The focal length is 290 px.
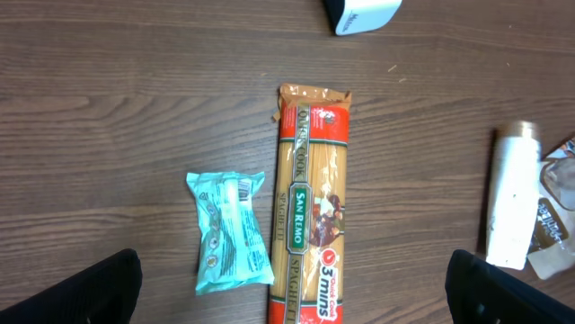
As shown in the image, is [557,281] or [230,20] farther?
[557,281]

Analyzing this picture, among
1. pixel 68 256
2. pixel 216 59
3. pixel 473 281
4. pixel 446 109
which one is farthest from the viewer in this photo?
pixel 446 109

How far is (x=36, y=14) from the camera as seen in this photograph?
31.7 cm

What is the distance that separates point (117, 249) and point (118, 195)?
0.057 meters

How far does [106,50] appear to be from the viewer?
330 millimetres

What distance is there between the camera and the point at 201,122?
0.347 m

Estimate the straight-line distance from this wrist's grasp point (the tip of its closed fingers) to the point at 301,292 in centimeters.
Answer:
24.1

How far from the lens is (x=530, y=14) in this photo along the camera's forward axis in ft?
1.707

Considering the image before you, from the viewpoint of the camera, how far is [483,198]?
43.9 centimetres

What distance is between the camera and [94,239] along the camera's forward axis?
0.994 ft

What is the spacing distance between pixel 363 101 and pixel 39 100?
38.3cm

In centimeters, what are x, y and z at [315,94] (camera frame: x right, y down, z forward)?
(3.5, -8.8, 37.2)

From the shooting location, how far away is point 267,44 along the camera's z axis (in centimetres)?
38.1

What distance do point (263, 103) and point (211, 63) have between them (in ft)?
0.261

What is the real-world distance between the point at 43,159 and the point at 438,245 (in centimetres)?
49.4

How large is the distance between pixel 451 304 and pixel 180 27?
15.22 inches

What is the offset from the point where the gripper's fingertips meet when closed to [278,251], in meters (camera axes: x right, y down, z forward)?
(-0.010, 0.065, 0.232)

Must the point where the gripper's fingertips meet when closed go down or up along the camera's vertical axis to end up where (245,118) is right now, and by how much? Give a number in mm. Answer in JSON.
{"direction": "up", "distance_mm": 89}

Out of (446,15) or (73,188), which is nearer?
(73,188)

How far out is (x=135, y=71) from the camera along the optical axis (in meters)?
0.335

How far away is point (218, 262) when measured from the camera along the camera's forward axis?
12.06 inches

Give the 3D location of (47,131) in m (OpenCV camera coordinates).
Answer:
(-0.255, -0.033, 0.305)

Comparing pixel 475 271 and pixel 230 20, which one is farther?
pixel 230 20

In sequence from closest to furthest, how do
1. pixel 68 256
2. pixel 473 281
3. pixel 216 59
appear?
pixel 473 281 < pixel 68 256 < pixel 216 59

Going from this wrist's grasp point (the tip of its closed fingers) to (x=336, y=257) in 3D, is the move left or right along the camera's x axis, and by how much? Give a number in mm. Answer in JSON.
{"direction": "right", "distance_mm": 55}

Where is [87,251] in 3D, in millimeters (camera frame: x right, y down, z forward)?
(-209, 92, 300)

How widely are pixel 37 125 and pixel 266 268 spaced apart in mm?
286
